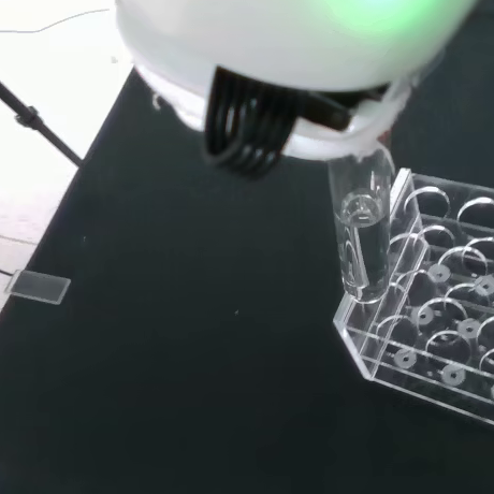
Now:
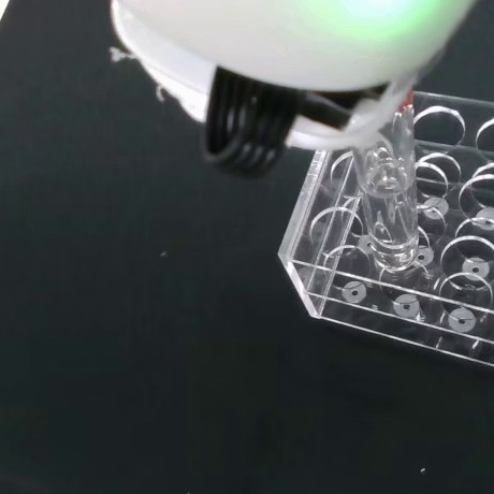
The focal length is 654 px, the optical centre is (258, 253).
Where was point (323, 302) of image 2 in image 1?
[376, 366]
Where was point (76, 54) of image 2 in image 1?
[176, 135]
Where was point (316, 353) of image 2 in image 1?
[367, 412]
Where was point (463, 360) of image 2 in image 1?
out of view
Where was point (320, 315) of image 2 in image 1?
[373, 377]
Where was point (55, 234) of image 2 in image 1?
[146, 290]
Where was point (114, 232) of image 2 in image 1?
[196, 291]
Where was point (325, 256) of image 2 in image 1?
[377, 325]
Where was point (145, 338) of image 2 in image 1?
[216, 387]
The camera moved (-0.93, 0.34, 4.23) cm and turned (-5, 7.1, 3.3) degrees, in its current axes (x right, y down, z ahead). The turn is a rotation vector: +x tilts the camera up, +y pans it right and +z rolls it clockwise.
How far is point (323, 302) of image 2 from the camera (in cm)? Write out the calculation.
Match in image 1: (376, 366)
Lens distortion: small
Without the rotation = (376, 366) rotated by (5, -7.1, -3.3) degrees = (297, 302)
Parallax in x = 297 - 323 = -26 px
Pixels from centre = 297 - 258 = 39 px
Depth = (focal length * move right - pixels from centre * move ahead) / parallax = (654 * (-0.93) - 39 * 4.23) / (-26) = (-608.22 - 164.97) / (-26) = -773.19 / (-26) = 29.7 cm
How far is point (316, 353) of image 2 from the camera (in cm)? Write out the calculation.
Match in image 1: (367, 412)
Lens distortion: small
Without the rotation = (367, 412) rotated by (5, -7.1, -3.3) degrees = (291, 347)
Parallax in x = 291 - 316 = -25 px
Pixels from centre = 291 - 258 = 33 px
Depth = (focal length * move right - pixels from centre * move ahead) / parallax = (654 * (-0.93) - 33 * 4.23) / (-25) = (-608.22 - 139.59) / (-25) = -747.81 / (-25) = 29.9 cm
